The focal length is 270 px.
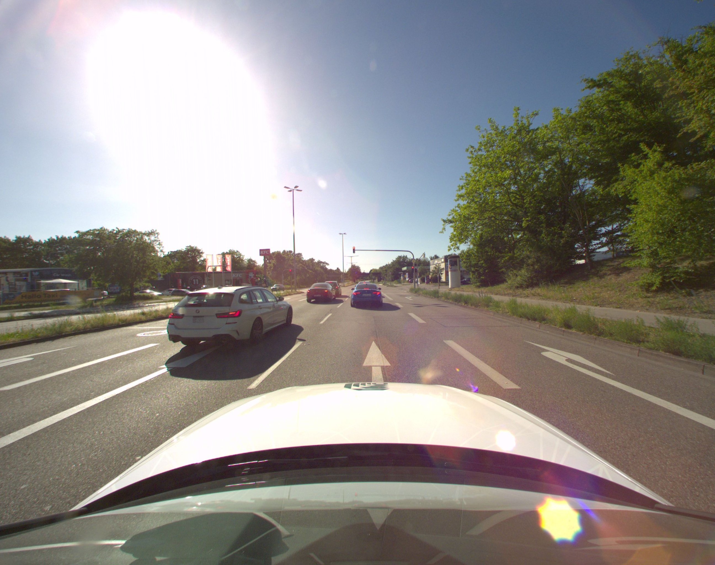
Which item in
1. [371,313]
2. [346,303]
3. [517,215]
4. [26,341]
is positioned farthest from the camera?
[517,215]

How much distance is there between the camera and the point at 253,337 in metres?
6.51

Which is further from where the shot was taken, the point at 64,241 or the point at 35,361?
the point at 64,241

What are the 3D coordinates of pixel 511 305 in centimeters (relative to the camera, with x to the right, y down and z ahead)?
(576, 93, 1036)

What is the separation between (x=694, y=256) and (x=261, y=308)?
1460 cm

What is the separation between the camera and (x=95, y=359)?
557 cm

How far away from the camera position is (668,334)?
4894 mm

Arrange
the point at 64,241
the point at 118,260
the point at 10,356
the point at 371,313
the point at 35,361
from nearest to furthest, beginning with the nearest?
the point at 35,361
the point at 10,356
the point at 371,313
the point at 118,260
the point at 64,241

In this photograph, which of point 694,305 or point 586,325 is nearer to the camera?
point 586,325

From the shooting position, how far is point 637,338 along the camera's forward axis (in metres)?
5.79

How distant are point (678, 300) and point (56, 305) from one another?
1755 inches

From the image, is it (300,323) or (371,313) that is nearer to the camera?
(300,323)

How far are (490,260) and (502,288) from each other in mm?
3504

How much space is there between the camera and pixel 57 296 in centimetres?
2749

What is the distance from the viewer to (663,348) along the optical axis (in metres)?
5.05

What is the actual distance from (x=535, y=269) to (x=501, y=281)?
6261mm

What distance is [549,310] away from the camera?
9798 millimetres

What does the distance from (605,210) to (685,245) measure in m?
5.43

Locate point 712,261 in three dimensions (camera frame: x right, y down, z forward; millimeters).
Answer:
(12977, -705, 9921)

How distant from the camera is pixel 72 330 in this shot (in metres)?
8.44

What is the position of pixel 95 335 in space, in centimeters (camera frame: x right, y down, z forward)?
(-849, 170, 852)

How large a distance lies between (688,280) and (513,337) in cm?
877

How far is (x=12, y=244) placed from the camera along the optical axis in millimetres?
65117
